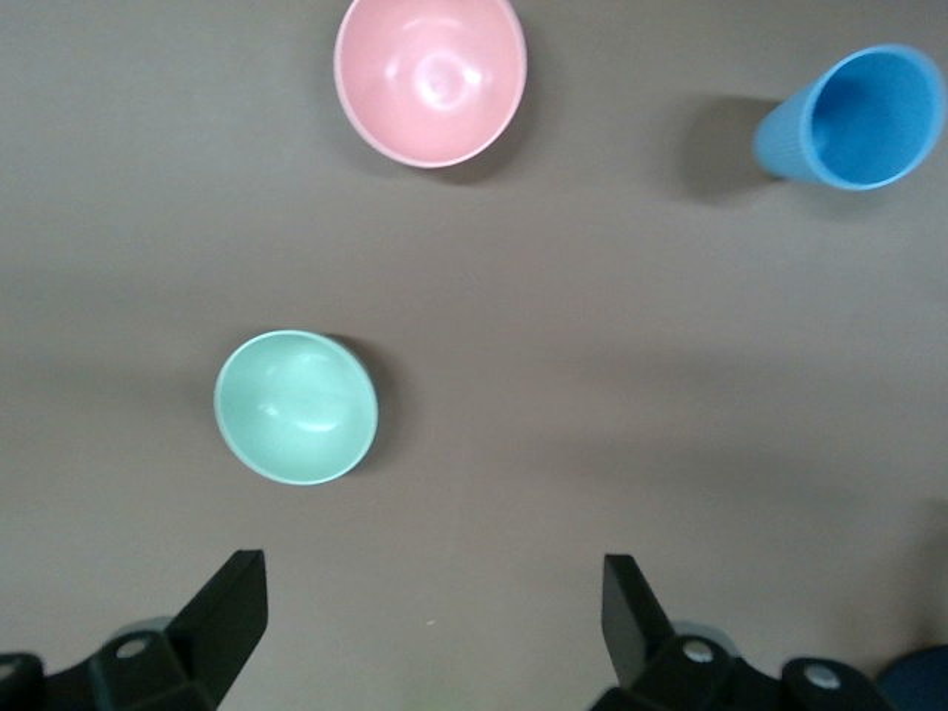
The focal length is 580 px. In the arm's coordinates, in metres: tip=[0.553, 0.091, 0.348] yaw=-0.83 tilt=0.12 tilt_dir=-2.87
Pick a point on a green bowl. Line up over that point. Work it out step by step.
Green bowl: at (294, 396)
Going straight down, the gripper lands at: (482, 337)
Offset right in the image: about -0.173 m
Offset up in the image: about -0.053 m
Image right, in the arm's axes = (cos(yaw), sin(yaw)) = (cos(-0.83), sin(-0.83)) = (0.675, -0.738)
Image up, in the arm's axes = (-sin(yaw), cos(yaw)) = (0.738, 0.675)
Move = offset right * image right + offset up * image up = -0.173 * (0.675, -0.738) + (-0.053) * (0.738, 0.675) = (-0.156, 0.092) m
New position = tip + move = (0.553, 0.091) + (-0.156, 0.092) = (0.397, 0.183) m
Length of the move = sqrt((-0.156)^2 + 0.092^2) = 0.181 m
Lined up to begin with (within 0.02 m)? 0.181 >= 0.02, so no
